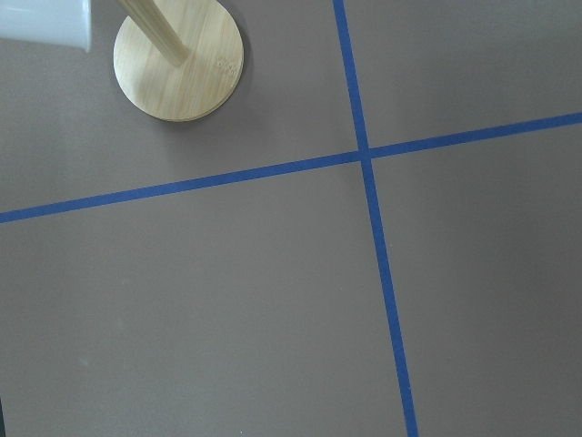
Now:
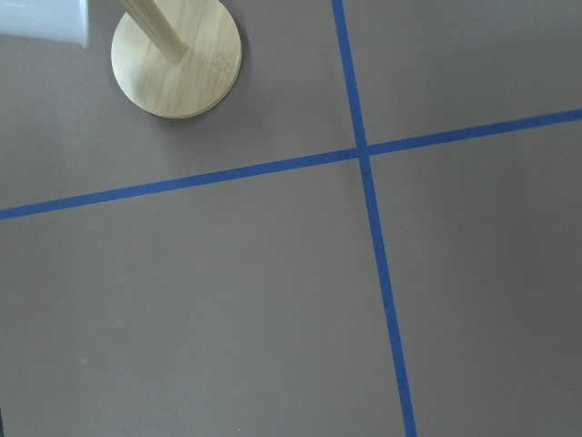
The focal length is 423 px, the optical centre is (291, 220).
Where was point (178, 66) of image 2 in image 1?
[180, 70]
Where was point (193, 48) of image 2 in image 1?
[195, 52]
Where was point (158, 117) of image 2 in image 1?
[160, 121]
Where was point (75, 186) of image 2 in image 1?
[77, 189]
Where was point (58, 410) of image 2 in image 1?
[60, 412]
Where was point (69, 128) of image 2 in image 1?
[71, 131]
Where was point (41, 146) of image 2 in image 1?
[43, 149]
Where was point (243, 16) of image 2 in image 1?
[245, 20]
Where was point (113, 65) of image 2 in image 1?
[115, 68]
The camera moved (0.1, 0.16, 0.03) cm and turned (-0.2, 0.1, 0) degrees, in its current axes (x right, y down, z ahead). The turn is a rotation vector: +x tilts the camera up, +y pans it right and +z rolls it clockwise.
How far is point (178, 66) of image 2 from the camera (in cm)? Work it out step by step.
Same point in image 1: (180, 70)
Lens distortion: small
With the camera's turn undone = (180, 70) rotated by (0.2, -0.1, 0) degrees = (179, 68)
Shift in y = 68 − 66 = 2 px, too small to triangulate
Depth by eye ≈ 40.3 cm
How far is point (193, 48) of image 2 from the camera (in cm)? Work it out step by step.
Same point in image 1: (195, 52)
Lens distortion: small
With the camera's turn undone = (195, 52) rotated by (0.2, -0.1, 0) degrees = (194, 50)
Shift in y = 50 − 48 = 2 px, too small to triangulate
Depth by eye ≈ 40.2 cm
